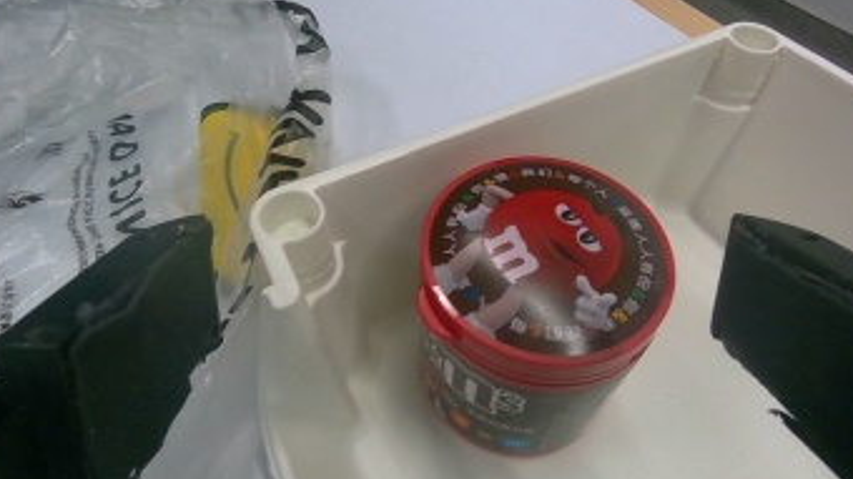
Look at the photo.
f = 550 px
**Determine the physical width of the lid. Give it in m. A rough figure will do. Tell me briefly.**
Close to 0.06 m.

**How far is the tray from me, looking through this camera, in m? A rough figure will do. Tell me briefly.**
Estimated at 0.21 m.

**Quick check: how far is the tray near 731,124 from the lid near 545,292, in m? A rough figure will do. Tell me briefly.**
I'd say 0.13 m.

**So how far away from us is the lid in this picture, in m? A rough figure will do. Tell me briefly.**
Depth: 0.13 m.

